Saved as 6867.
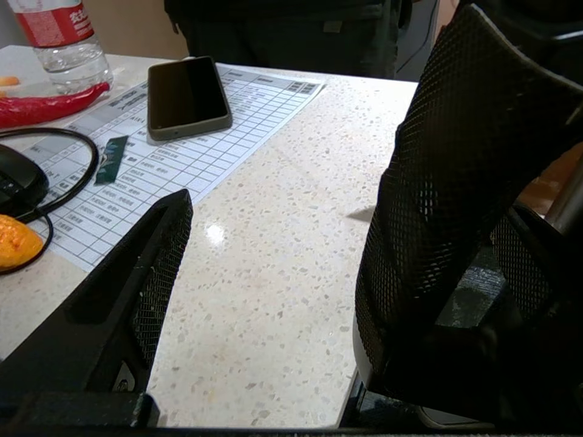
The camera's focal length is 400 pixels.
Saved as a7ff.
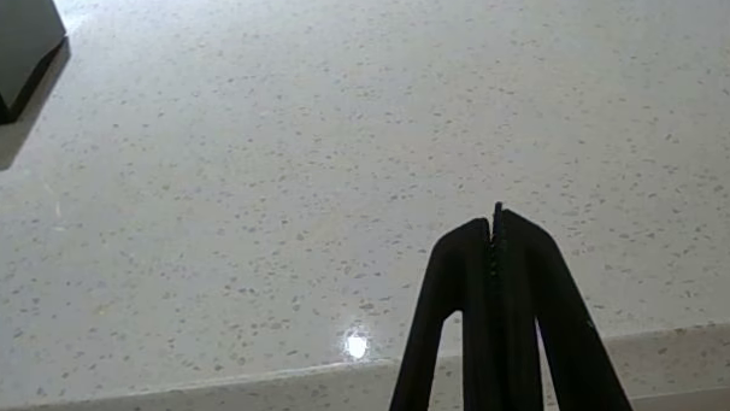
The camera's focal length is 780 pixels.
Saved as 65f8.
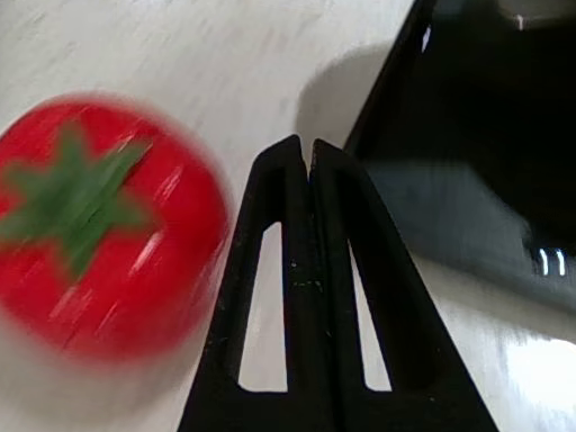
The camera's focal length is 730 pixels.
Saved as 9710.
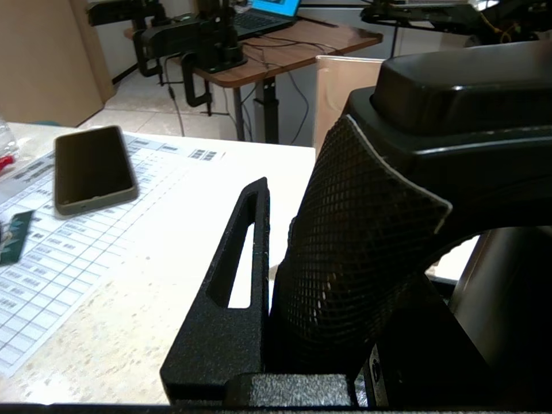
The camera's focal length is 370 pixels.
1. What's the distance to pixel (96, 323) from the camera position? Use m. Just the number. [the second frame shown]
0.344
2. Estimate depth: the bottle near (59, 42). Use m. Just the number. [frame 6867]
0.411
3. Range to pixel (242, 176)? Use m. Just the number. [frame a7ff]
0.408
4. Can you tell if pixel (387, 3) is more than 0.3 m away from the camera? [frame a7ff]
yes
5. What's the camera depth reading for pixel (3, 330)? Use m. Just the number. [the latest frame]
0.259
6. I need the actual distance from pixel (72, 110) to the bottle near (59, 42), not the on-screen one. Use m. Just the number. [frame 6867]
0.067
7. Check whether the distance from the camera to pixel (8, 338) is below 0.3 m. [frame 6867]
yes
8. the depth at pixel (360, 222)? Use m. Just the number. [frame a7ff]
0.367
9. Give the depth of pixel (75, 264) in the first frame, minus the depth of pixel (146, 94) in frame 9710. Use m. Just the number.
-2.198
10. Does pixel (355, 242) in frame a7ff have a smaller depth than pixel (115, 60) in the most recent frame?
yes
